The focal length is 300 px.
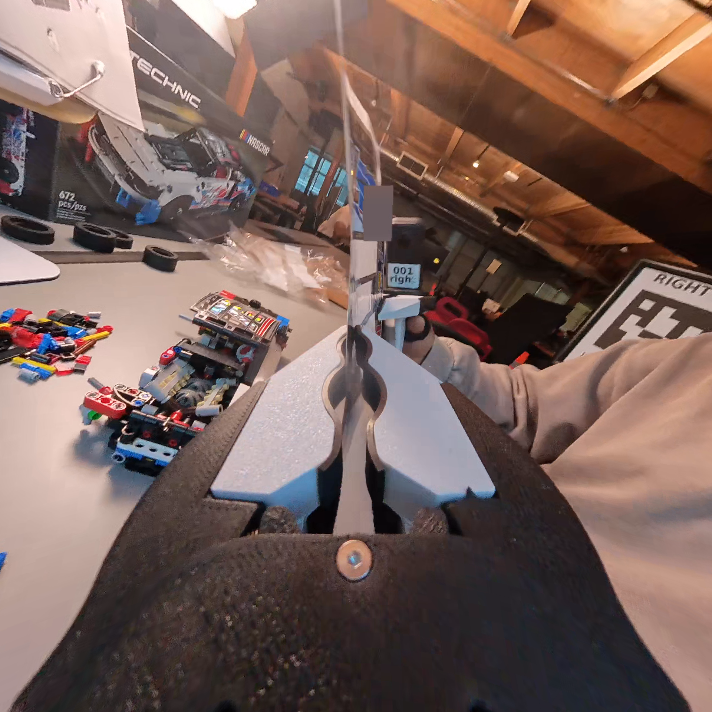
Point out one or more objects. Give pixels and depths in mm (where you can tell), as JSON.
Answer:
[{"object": "part-built lego car", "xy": [200, 381], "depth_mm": 230}, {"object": "thin glossy printed sheet", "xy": [356, 231]}]

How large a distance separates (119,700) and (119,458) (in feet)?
0.61

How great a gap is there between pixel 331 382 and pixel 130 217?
588 mm

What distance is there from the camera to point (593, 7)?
2622mm

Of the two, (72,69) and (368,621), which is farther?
(72,69)

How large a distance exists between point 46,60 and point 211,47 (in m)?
0.36

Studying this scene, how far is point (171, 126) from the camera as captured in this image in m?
0.47

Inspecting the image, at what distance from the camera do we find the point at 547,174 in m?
3.58

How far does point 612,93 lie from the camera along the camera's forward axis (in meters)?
3.01

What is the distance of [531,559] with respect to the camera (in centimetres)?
5.4

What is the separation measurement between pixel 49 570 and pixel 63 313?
0.719 ft

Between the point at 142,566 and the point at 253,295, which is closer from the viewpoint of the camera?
the point at 142,566

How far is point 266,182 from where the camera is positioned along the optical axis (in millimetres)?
3503

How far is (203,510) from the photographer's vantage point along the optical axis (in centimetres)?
6.1

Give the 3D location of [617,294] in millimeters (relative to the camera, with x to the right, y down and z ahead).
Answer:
(615, -144, 703)

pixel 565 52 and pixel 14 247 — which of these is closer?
pixel 14 247

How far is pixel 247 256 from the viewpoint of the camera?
604mm

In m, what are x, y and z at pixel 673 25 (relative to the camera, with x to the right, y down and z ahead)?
(2.587, -2.696, 2.436)
